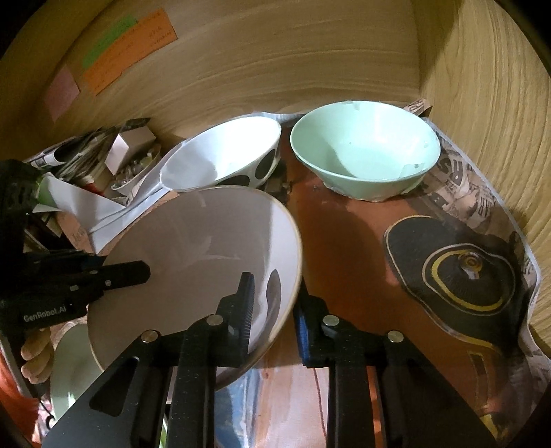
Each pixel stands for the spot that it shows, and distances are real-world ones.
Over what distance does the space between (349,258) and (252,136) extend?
0.602 feet

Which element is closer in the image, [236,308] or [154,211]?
[236,308]

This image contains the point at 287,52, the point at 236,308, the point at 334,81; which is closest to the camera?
the point at 236,308

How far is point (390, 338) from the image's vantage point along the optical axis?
0.207 feet

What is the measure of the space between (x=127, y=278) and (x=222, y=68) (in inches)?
10.91

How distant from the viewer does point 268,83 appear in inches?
9.53

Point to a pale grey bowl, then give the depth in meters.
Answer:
[200,248], 0.176 meters

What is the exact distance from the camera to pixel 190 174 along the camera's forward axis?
25.3 cm

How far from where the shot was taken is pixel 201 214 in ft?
0.564

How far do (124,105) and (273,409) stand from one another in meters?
0.449

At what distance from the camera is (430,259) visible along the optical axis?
0.426ft

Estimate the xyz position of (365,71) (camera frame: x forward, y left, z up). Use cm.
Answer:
(20.3, -12.8, 20.9)

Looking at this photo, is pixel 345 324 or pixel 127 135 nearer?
pixel 345 324

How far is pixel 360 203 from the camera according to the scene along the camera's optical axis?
0.603ft

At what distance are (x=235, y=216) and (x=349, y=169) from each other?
133 mm

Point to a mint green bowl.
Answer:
(365, 155)

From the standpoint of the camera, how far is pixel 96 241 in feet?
0.853

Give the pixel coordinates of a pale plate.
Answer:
(69, 362)

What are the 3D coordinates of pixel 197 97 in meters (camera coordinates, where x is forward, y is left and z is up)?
(0.263, 0.109, 0.196)

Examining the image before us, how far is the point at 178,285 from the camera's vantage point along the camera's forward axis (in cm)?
16.5
